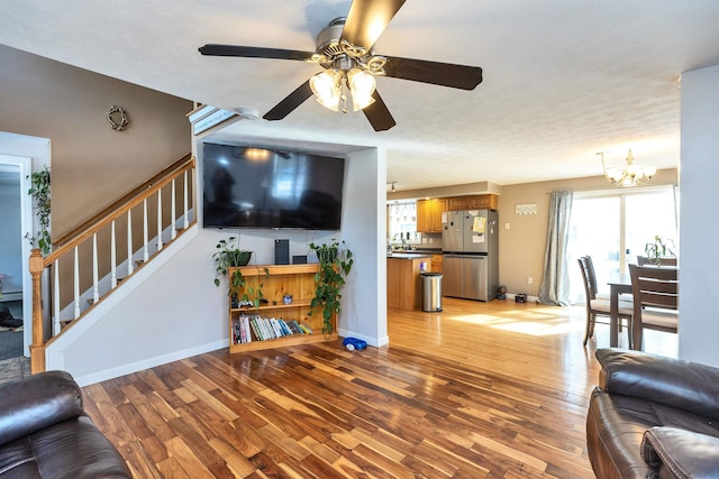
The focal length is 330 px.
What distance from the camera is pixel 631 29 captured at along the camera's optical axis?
147 centimetres

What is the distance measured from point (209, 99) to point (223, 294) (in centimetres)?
201

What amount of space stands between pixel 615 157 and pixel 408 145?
263 centimetres

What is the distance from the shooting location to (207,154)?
314cm

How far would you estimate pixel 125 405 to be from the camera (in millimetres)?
2324

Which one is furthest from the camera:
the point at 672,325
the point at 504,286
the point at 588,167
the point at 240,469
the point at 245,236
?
the point at 504,286

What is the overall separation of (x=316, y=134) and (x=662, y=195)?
5218mm

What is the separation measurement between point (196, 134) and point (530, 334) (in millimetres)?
4376

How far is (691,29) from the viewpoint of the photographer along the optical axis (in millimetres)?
1470

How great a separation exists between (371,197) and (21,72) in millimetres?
3735

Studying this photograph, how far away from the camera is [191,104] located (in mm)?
4473

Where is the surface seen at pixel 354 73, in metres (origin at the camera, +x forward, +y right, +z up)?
(1.36, -0.02, 0.69)

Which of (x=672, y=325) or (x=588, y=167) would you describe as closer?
(x=672, y=325)

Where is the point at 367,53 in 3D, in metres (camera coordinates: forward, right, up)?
(1.30, 0.03, 0.74)

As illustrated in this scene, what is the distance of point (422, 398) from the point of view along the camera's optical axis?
240 centimetres

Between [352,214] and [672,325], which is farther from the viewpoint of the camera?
[352,214]

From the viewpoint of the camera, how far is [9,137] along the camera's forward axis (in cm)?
323

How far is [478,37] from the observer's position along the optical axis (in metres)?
1.54

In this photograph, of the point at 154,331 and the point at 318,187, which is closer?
the point at 154,331

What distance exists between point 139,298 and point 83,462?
2.21 meters

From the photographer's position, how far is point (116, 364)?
2.80 m

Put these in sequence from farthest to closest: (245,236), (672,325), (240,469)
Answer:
(245,236), (672,325), (240,469)

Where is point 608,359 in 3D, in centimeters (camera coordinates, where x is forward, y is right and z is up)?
(156, 119, -57)
